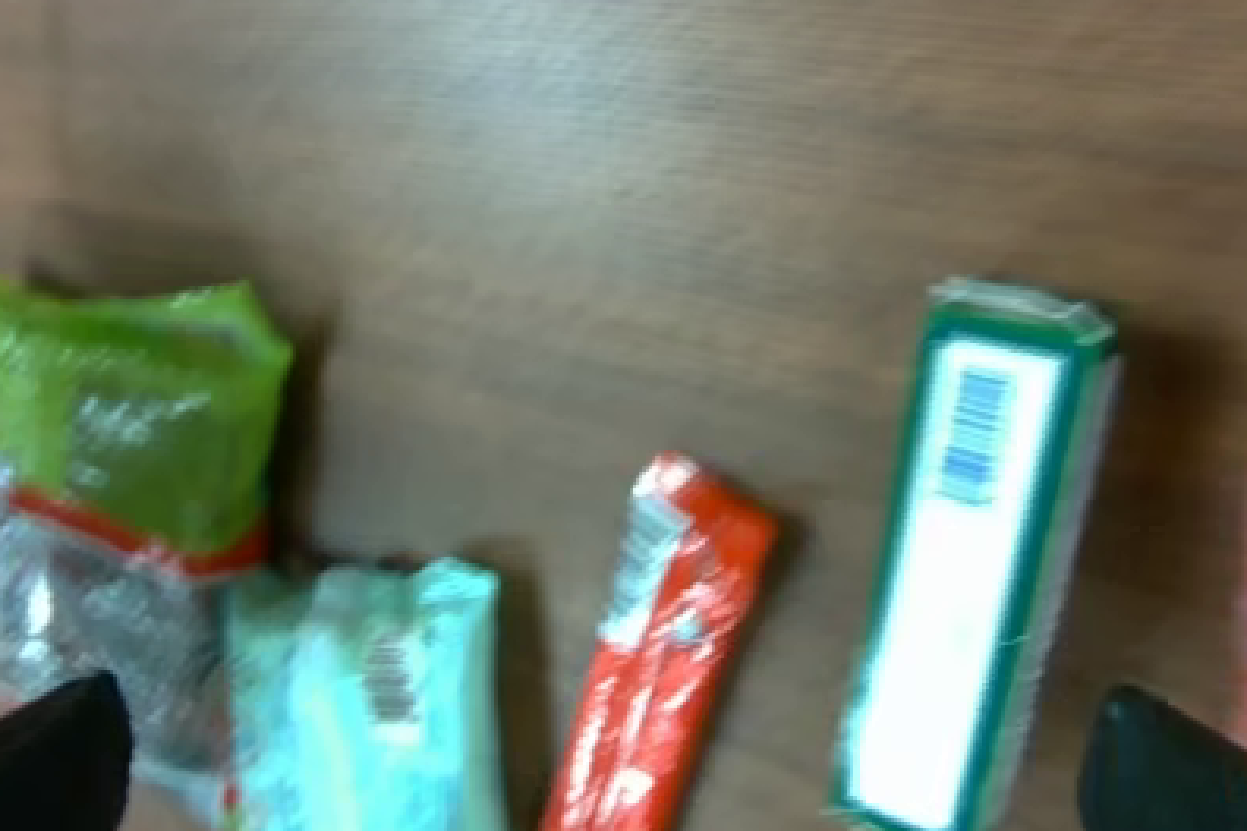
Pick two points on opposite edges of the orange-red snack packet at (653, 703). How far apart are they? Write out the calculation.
Real size ≈ 2.8 cm
Endpoints: (585, 685), (704, 717)
Size in the image = √((704 − 585)² + (717 − 685)²) = 123 px
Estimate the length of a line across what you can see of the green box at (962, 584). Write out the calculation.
Real size ≈ 2.8 cm
Endpoints: (882, 566), (1060, 607)
Size in the image = √((1060 − 882)² + (607 − 566)²) = 183 px
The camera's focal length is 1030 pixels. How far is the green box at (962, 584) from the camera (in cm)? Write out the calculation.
Distance = focal length × real size / size in the image = 1030 × 2.8 / 183 = 15.8 cm
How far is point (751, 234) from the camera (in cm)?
20.5
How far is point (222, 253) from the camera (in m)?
0.283
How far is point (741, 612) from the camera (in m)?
0.207
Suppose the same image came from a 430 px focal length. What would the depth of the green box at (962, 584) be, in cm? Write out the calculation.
Distance = focal length × real size / size in the image = 430 × 2.8 / 183 = 6.6 cm
